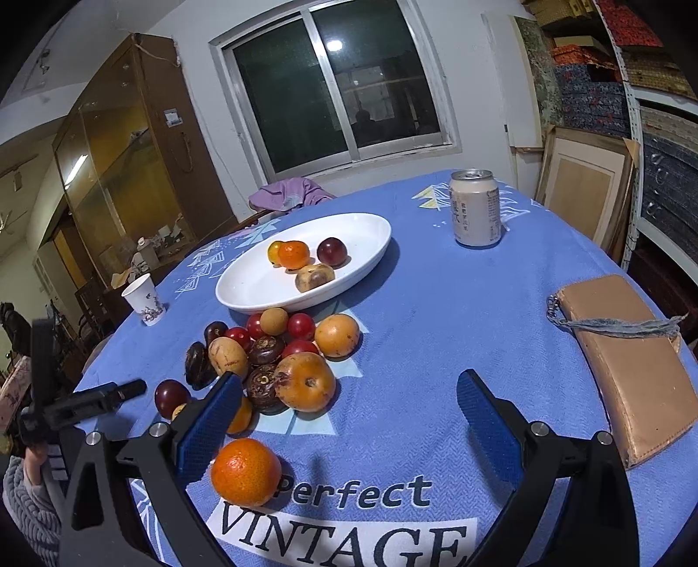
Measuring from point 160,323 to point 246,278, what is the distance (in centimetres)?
20.4

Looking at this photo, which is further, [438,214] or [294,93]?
[294,93]

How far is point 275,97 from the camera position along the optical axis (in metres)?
1.227

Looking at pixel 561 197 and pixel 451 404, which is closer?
pixel 451 404

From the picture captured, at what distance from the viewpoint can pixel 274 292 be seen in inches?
13.49

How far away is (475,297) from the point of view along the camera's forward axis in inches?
9.35

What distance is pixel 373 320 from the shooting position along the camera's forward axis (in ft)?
0.837

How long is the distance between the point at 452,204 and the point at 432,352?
7.66 inches

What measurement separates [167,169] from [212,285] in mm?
997

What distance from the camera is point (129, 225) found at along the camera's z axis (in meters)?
1.260

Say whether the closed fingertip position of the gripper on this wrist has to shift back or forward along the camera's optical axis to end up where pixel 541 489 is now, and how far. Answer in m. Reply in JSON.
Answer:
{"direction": "back", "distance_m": 0.089}

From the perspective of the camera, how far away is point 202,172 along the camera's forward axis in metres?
1.233

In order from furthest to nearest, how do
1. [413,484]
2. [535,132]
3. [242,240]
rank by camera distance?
[535,132]
[242,240]
[413,484]

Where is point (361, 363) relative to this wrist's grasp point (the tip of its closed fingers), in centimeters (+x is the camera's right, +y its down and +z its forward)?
(0.8, 1.7, 8.7)

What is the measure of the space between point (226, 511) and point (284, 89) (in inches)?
69.37

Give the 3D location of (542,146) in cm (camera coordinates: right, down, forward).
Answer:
(105.7, -83.2, 102.0)

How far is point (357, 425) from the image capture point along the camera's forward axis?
170 millimetres

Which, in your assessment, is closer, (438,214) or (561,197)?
(438,214)

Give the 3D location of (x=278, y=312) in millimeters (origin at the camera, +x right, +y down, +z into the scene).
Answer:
(-69, 14, 251)

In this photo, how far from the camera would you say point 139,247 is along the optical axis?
1104mm

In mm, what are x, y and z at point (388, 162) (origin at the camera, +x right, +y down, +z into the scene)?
(202, -722, 1297)

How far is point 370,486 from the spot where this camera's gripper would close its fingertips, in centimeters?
7.6

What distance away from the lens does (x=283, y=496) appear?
0.135 meters

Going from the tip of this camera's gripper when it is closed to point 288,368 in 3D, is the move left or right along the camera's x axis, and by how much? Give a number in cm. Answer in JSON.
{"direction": "left", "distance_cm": 4.4}

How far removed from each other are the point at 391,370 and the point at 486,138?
146.0 centimetres

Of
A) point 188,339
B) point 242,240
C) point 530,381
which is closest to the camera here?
point 530,381

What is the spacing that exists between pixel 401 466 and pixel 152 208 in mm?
1655
